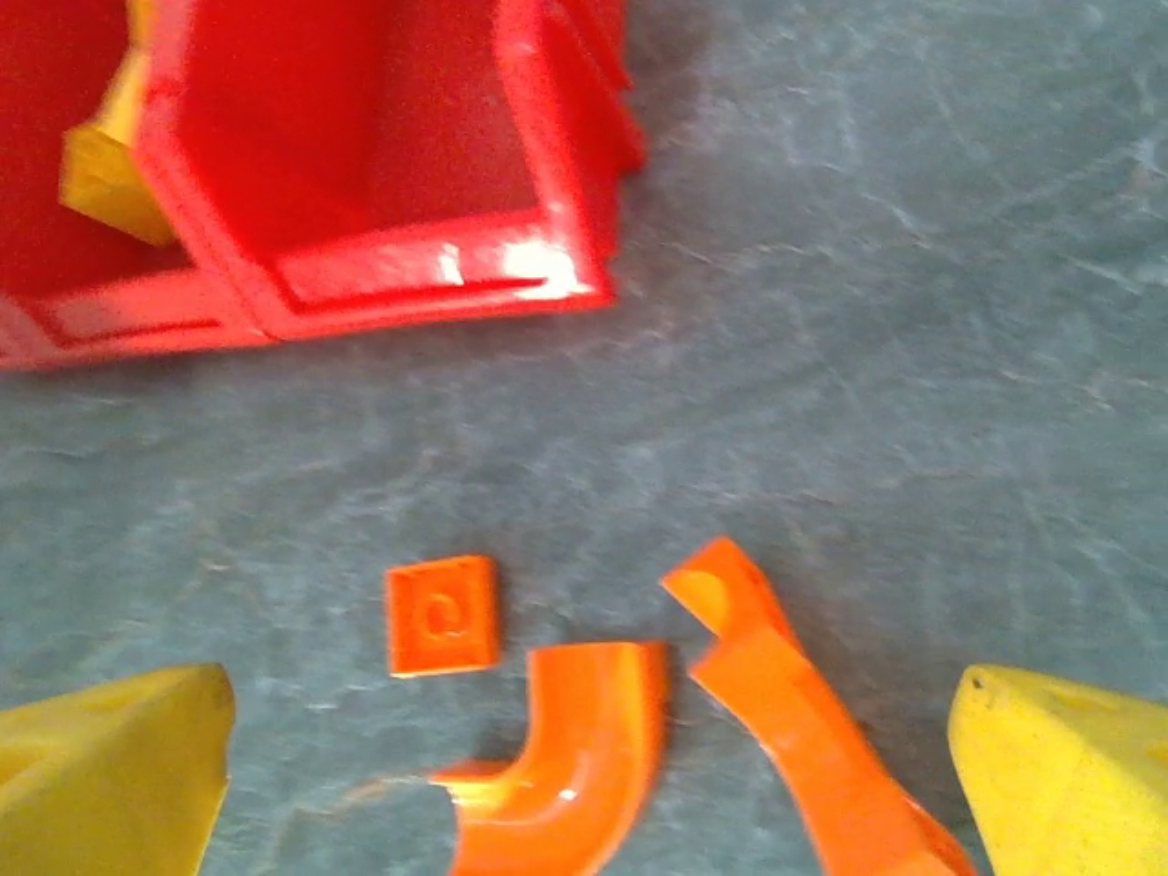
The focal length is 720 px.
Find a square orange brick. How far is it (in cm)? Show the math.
Position in the image: (440, 603)
Endpoints: (437, 561), (444, 672)
Size in the image = sqrt((444 - 437)^2 + (672 - 561)^2) = 111 px
Real size: about 3.2 cm
Distance from the camera = focal length * real size / size in the image = 720 * 3.2 / 111 = 20.8 cm
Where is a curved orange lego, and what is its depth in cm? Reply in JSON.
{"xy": [553, 811], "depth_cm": 18.5}
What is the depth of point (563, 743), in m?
0.185
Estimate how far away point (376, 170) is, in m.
0.265
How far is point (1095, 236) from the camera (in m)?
0.170
